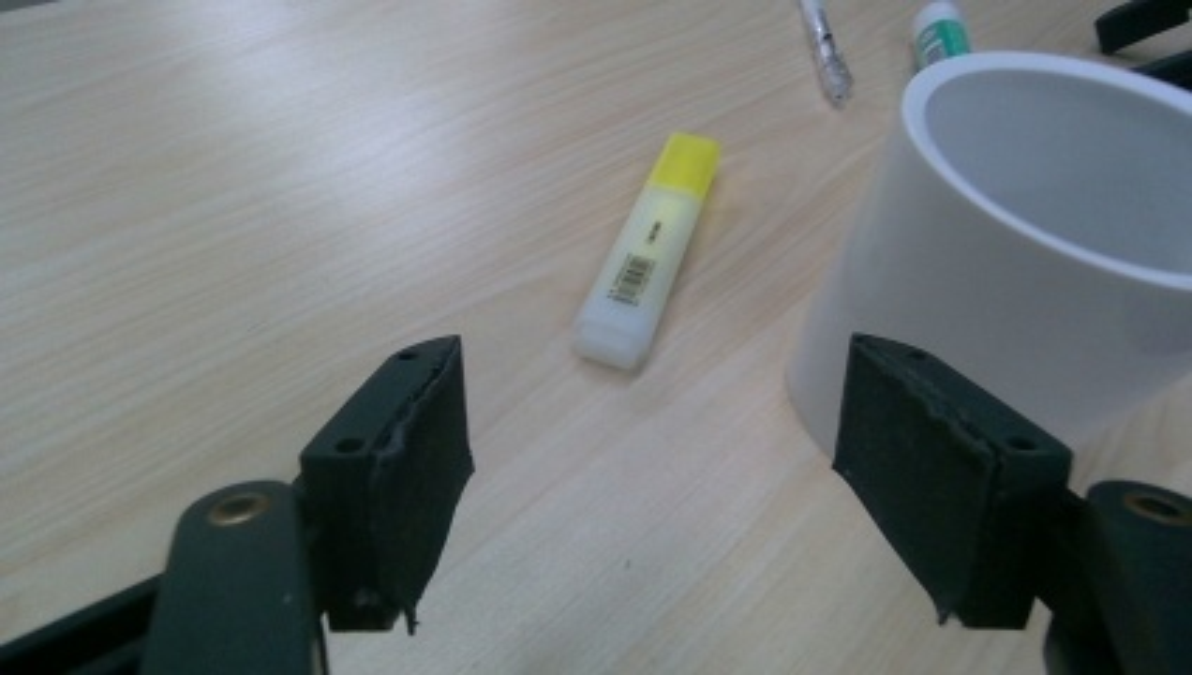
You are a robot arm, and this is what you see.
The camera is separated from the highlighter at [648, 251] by 222 millimetres.
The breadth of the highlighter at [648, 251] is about 24 millimetres.
